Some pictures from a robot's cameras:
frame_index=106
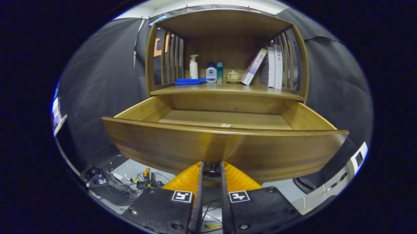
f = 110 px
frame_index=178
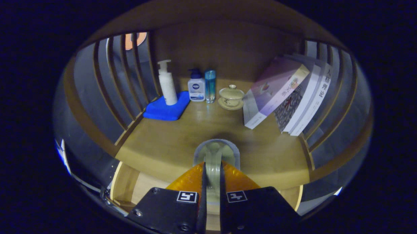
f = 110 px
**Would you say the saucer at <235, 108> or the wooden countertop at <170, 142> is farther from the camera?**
the saucer

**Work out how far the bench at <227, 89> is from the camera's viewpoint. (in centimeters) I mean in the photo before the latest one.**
Approximately 30.5 centimeters.

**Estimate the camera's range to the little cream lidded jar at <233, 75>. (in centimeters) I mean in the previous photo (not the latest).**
51.9 centimeters, roughly.

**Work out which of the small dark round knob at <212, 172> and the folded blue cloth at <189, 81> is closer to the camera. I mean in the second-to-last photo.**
The small dark round knob is closer to the camera.

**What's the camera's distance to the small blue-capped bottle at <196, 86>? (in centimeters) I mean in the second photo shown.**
Looks like 33.7 centimeters.

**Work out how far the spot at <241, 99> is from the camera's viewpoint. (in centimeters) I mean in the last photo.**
About 31.1 centimeters.

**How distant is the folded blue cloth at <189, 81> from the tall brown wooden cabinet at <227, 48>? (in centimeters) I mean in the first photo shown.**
33.9 centimeters

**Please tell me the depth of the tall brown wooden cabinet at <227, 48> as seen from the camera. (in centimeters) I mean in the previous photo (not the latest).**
Estimated at 51.5 centimeters.

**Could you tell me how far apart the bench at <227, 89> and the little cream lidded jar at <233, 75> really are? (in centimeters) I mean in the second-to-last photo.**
Roughly 27.5 centimeters.

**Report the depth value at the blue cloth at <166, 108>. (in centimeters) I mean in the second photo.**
It's about 32.5 centimeters away.

